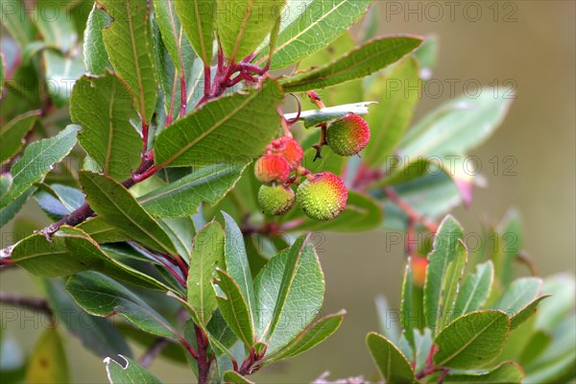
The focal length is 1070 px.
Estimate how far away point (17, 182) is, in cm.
38.3
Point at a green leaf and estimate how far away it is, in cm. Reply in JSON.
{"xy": [73, 258], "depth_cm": 37.3}
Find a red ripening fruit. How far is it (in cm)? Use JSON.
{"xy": [323, 196], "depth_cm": 35.0}
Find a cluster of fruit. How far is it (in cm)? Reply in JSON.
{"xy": [315, 185], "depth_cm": 35.3}
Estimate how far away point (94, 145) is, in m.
0.355
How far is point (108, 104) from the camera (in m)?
0.345
